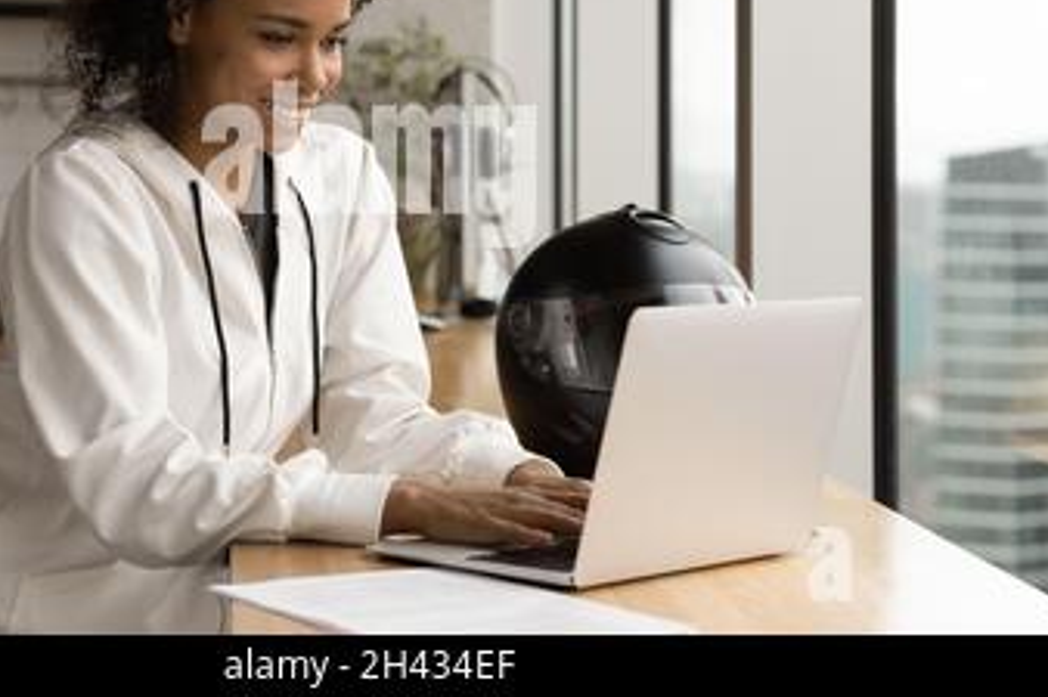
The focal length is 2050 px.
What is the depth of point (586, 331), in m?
2.025
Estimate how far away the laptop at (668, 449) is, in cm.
158.9
